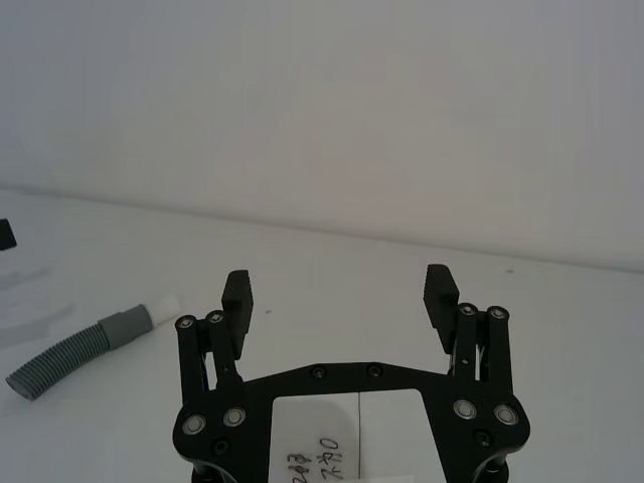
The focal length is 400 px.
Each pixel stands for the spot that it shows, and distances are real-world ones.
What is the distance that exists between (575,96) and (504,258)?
0.171 metres

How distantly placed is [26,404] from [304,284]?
22.2 cm

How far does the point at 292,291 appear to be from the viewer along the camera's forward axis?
1.190ft

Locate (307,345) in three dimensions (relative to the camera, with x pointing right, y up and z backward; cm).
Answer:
(-1.3, -8.1, -30.8)

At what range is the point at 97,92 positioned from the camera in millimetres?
449

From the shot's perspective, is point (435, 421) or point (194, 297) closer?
point (435, 421)

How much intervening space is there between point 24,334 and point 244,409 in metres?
0.306

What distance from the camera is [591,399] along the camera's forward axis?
27.7 cm

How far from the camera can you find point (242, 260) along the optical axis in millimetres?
404

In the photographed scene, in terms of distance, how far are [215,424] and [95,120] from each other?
0.478 m

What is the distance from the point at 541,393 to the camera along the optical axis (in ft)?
0.915

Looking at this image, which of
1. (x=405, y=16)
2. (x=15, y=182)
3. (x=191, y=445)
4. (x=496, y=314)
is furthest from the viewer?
(x=15, y=182)

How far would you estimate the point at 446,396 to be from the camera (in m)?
0.112

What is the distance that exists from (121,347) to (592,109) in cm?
45.5

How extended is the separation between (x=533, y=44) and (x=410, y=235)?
0.723 ft

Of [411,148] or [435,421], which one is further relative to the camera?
[411,148]

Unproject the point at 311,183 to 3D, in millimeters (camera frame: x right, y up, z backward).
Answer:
(-14, 66, -452)

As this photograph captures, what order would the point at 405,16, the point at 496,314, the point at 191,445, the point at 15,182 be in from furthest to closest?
the point at 15,182, the point at 405,16, the point at 496,314, the point at 191,445

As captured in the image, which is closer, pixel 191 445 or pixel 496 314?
pixel 191 445

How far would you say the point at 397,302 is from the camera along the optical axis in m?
0.355

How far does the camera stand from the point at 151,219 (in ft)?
1.581

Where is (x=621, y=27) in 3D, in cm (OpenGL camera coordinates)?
(24.6, 17.7, -32.4)

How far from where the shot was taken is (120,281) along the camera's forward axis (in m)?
0.378
